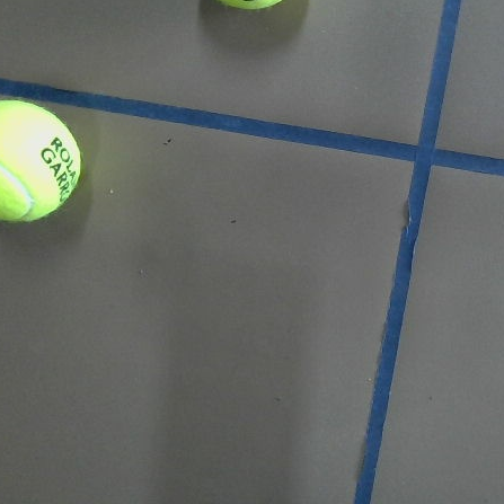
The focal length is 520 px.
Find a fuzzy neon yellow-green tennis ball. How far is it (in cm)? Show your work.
Pixel: (24, 155)
Opposite edges: (23, 102), (23, 220)
Size in pixels = 220 − 102 = 118 px
Real size ≈ 6.5 cm
Distance = focal length × real size / size in pixels = 520 × 6.5 / 118 = 28.6 cm
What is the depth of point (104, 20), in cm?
32.9
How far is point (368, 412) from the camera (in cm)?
32.4
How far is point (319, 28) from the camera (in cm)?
32.0
